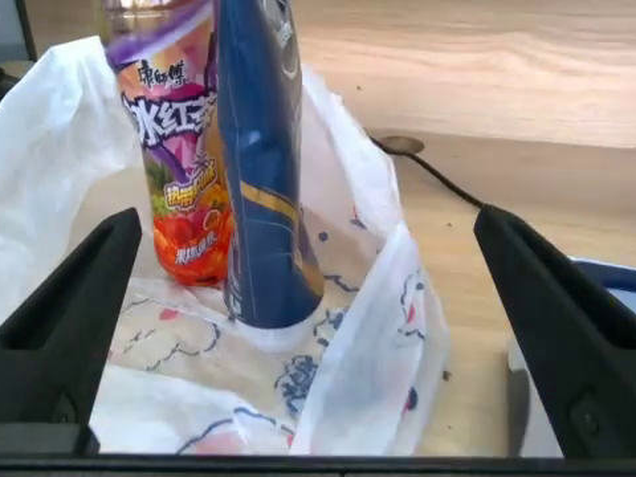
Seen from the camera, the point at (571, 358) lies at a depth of 0.088 m.
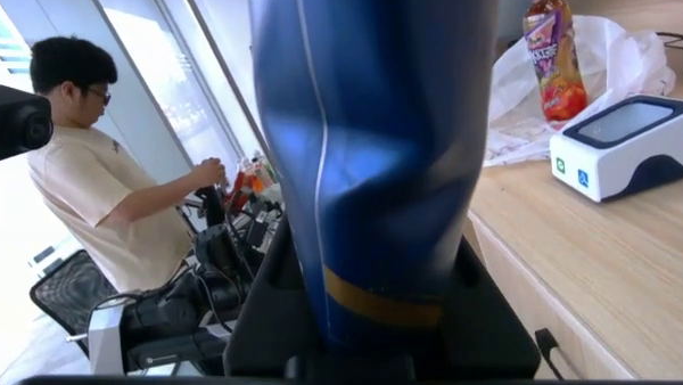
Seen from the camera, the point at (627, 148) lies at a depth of 0.377 m.
